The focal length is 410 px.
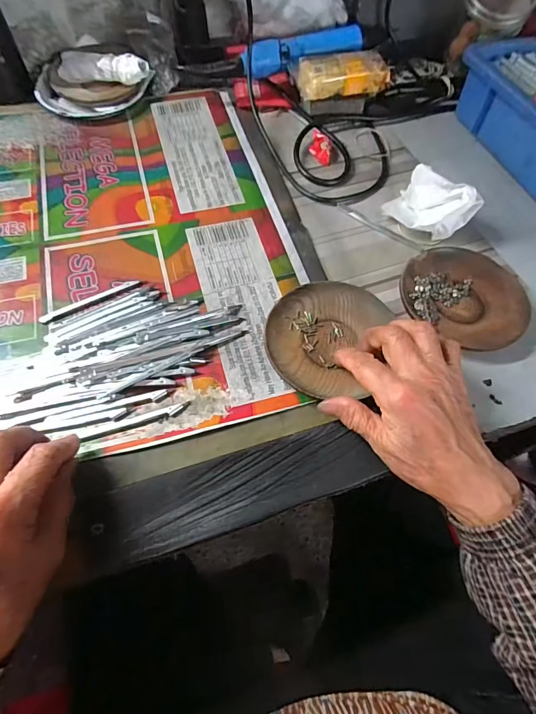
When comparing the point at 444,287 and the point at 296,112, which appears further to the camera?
the point at 296,112

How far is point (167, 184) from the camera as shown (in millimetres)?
454

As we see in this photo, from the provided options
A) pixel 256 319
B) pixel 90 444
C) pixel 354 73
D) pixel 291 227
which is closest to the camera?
pixel 90 444

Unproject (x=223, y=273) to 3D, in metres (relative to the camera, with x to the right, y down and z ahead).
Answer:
(-0.044, -0.081, 0.395)

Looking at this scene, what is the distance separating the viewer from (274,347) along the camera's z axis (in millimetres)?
341

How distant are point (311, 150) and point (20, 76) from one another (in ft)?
1.204

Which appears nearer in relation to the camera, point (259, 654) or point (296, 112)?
point (296, 112)

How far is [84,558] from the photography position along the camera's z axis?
26.0 cm

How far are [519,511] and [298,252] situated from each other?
285mm

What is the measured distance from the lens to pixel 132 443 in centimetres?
30.6

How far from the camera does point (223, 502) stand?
0.283 m

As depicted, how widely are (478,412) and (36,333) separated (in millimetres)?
379

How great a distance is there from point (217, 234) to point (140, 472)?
9.73 inches

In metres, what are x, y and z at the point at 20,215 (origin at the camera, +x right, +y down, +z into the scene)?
(-0.253, -0.145, 0.418)

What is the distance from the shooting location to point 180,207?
1.430ft

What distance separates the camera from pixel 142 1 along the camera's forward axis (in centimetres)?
50.3

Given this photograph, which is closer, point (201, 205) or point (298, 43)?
point (201, 205)

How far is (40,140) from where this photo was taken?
47.6cm

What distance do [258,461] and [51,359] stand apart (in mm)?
188

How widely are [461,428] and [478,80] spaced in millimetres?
451

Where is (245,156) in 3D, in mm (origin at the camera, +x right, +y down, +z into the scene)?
(-26, -238, 482)

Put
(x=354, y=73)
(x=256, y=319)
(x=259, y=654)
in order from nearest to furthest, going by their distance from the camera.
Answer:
(x=256, y=319) → (x=354, y=73) → (x=259, y=654)

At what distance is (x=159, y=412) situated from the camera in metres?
0.319
